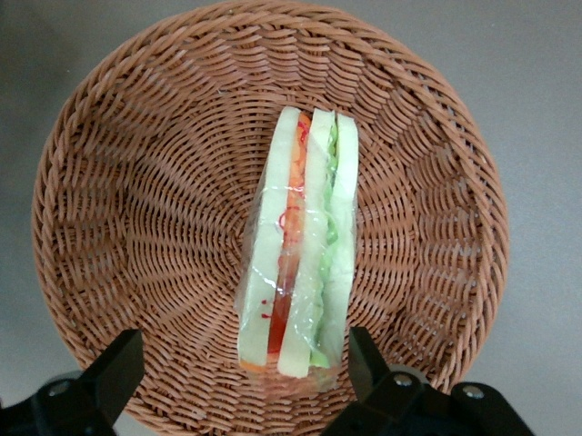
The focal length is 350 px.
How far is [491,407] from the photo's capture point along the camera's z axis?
9.4 cm

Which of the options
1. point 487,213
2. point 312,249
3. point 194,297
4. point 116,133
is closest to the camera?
point 312,249

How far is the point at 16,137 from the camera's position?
27.1 centimetres

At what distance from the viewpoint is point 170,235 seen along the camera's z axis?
0.861 ft

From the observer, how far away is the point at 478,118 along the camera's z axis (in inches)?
9.42

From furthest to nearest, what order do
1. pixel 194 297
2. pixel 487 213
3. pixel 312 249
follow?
pixel 194 297 → pixel 487 213 → pixel 312 249

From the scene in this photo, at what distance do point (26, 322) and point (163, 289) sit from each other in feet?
0.448

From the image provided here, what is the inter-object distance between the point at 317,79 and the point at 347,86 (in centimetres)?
1.9

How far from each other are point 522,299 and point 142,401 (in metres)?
0.284

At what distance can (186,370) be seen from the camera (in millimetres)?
271

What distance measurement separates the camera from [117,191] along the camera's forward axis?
0.837 ft

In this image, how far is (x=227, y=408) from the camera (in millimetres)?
259

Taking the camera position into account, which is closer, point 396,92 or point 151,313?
point 396,92

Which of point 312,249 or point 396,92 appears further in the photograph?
point 396,92

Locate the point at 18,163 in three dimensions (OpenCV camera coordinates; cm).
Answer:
(-21.6, -4.6, 27.5)

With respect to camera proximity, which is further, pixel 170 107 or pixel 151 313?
pixel 151 313

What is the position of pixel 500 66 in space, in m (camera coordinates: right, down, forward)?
(0.137, -0.104, 0.232)

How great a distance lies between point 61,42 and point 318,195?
0.763 feet

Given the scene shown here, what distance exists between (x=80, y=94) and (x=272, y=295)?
6.55 inches

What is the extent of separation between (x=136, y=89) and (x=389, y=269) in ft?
0.660

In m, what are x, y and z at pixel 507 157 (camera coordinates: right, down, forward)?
(0.148, -0.045, 0.242)

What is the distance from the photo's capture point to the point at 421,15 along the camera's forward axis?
9.11 inches

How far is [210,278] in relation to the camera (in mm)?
264
